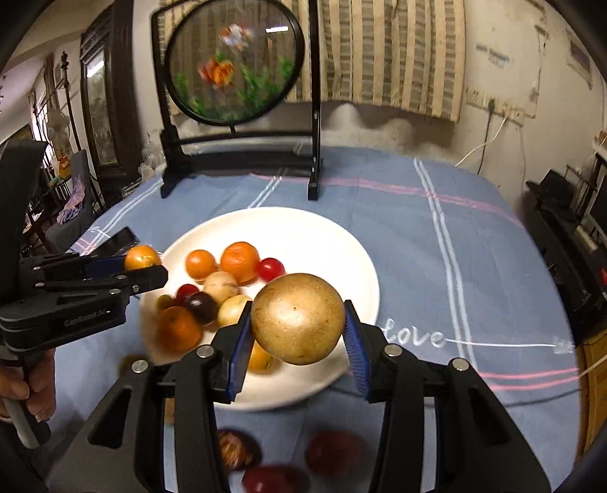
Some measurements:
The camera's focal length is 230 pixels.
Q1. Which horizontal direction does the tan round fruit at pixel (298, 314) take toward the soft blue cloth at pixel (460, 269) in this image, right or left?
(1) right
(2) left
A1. 1

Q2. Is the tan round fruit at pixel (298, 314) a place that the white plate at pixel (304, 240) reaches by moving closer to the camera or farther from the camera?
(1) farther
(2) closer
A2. 2

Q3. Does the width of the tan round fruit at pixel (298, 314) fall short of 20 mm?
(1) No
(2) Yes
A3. 1

